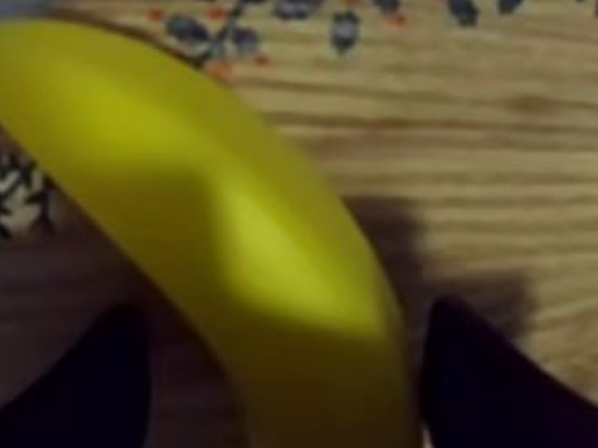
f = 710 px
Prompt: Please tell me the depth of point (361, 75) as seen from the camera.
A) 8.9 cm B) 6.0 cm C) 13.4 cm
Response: C) 13.4 cm

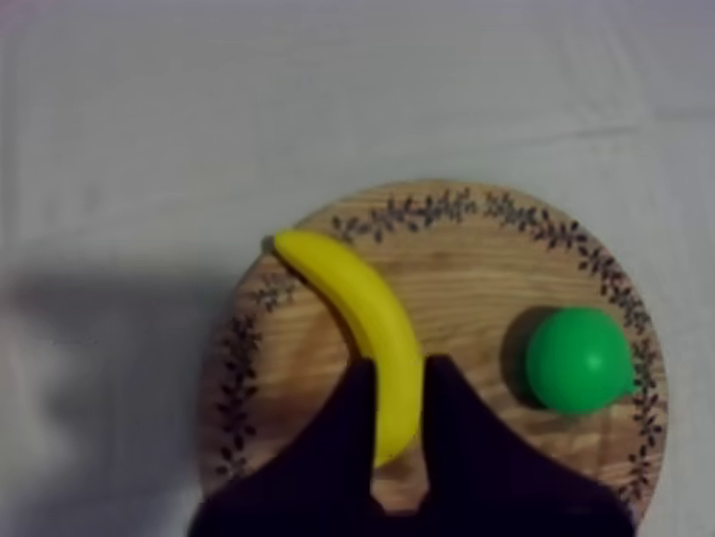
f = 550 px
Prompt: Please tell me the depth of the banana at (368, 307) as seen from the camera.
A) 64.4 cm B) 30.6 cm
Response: B) 30.6 cm

